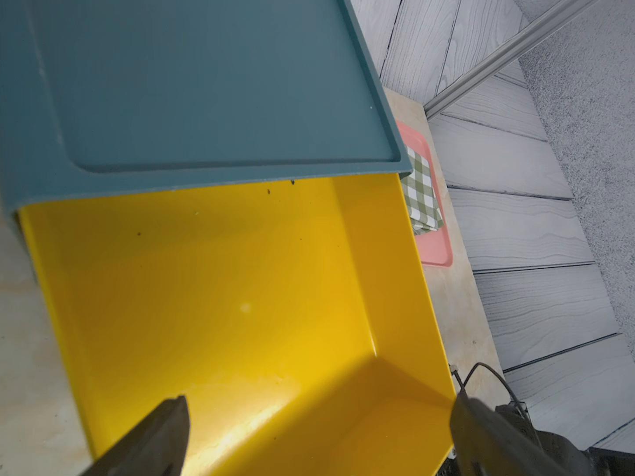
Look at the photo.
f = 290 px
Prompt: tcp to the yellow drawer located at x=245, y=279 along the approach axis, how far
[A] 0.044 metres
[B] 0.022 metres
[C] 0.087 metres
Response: C

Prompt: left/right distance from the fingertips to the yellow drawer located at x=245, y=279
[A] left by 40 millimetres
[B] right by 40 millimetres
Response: A

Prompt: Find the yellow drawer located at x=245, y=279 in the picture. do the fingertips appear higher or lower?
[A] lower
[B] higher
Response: A

